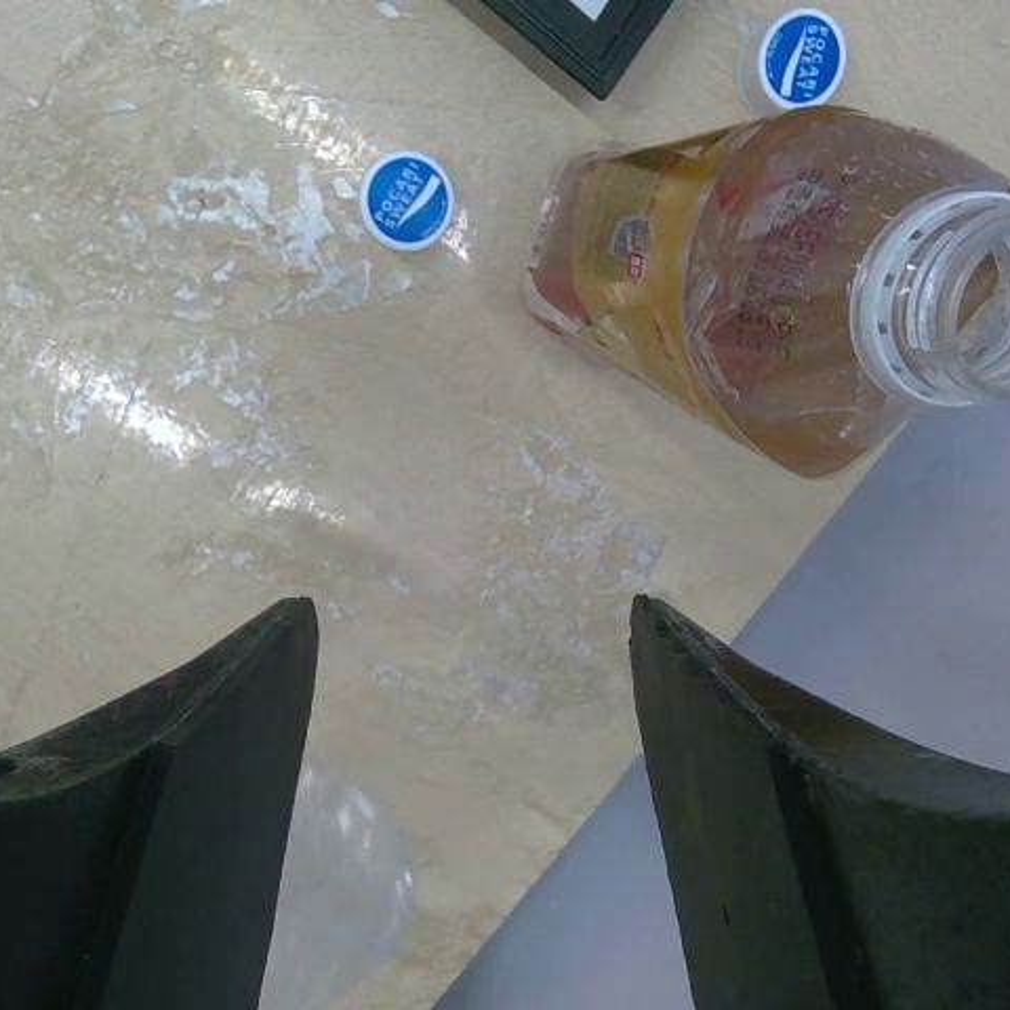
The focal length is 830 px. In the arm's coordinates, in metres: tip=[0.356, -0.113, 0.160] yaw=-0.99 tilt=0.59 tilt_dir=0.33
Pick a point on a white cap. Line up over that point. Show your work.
White cap: pixel (792, 62)
Where the gripper would land: (408, 441)
Gap right in the picture ~ 0.120 m
Gap up in the picture ~ 0.120 m
Picture right, in the arm's axes = (cos(yaw), sin(yaw)) = (cos(-0.99), sin(-0.99)) = (0.549, -0.836)
Picture up, in the arm's axes = (-sin(yaw), cos(yaw)) = (0.836, 0.549)
Move = gap right * picture right + gap up * picture up = 0.120 * (0.549, -0.836) + 0.120 * (0.836, 0.549) = (0.166, -0.034) m
Target = tip + move = (0.356, -0.113) + (0.166, -0.034) = (0.522, -0.147) m
Distance to move = sqrt(0.166**2 + (-0.034)**2) = 0.169 m
Lined up before the move (within 0.02 m)? 0.169 >= 0.02, so no
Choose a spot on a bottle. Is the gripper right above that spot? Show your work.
Bottle: pixel (815, 274)
Where the gripper would land: (408, 441)
Gap right in the picture ~ 0.053 m
Gap up in the picture ~ 0.059 m
Picture right, in the arm's axes = (cos(yaw), sin(yaw)) = (cos(-0.99), sin(-0.99)) = (0.549, -0.836)
Picture up, in the arm's axes = (-sin(yaw), cos(yaw)) = (0.836, 0.549)
Move = gap right * picture right + gap up * picture up = 0.053 * (0.549, -0.836) + 0.059 * (0.836, 0.549) = (0.078, -0.012) m
Target = tip + move = (0.356, -0.113) + (0.078, -0.012) = (0.434, -0.125) m
Distance to move = sqrt(0.078**2 + (-0.012)**2) = 0.079 m
Lined up (within 0.02 m)? 0.079 >= 0.02, so no
